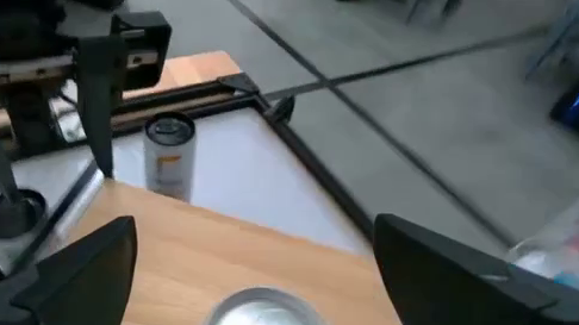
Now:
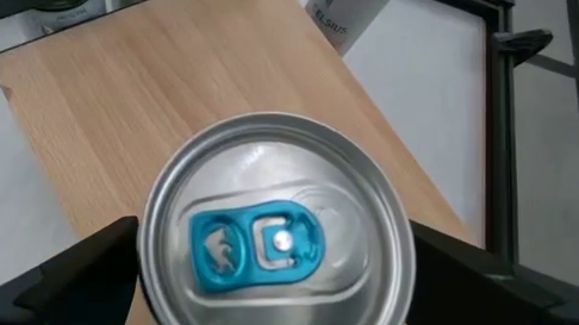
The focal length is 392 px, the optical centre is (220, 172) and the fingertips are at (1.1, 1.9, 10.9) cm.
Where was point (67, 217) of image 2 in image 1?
out of view
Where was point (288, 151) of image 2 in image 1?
[240, 311]
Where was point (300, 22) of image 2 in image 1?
[163, 203]
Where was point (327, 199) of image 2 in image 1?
[270, 318]
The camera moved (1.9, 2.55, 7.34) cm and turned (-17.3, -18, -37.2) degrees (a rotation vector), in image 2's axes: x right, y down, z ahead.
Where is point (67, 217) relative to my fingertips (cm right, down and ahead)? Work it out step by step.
Match in image 1: out of view, so can't triangulate
Estimated depth ≈ 19.5 cm
Right of the camera = (x − centre x) × depth ÷ focal length = (67 − 220) × 19.5 ÷ 392 = -7.6 cm
Down from the camera = (y − centre y) × depth ÷ focal length = (217 − 172) × 19.5 ÷ 392 = 2.2 cm
From the fingertips = (right, down, depth) − fingertips = (-7.6, 2.2, 19.5) − (1.1, 1.9, 10.9) = (-8.7, 0.3, 8.6) cm
If I closed now, would that point be between the fingertips? no
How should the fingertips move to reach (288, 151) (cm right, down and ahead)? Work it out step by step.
Match in image 1: (240, 311)
Lens distortion: small
With the camera's turn undone = (240, 311) rotated by (17.3, 18, 37.2) degrees = (305, 220)
Shift in y = 220 − 151 = 69 px
Pixels from centre = 220 − 172 = 48 px
Depth = (focal length × move down − pixels from centre × move ahead) ÷ shift = (392 × 2.55 − 48 × 7.34) ÷ 69 = (999.6 − 352.32) ÷ 69 = 647.28 ÷ 69 = 9.4 cm
Right of the camera = (x − centre x) × depth ÷ focal length = (288 − 220) × 9.4 ÷ 392 = 1.6 cm
Down from the camera = (y − centre y) × depth ÷ focal length = (151 − 172) × 9.4 ÷ 392 = -0.5 cm
From the fingertips = (right, down, depth) − fingertips = (1.6, -0.5, 9.4) − (1.1, 1.9, 10.9) = (0.5, -2.4, -1.5) cm
If I closed now, would that point be between the fingertips? no
